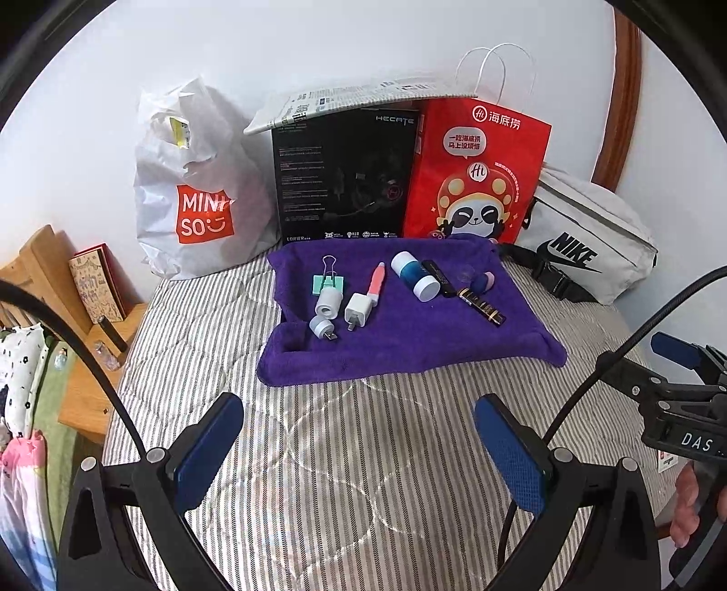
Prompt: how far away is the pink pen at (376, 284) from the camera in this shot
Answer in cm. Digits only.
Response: 38.1

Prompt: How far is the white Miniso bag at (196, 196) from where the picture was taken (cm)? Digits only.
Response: 30.2

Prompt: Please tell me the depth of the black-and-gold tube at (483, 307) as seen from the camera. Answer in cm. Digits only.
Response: 36.7

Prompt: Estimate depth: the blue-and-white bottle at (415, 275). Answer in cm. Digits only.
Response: 37.2

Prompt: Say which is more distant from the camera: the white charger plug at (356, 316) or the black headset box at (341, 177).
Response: black headset box

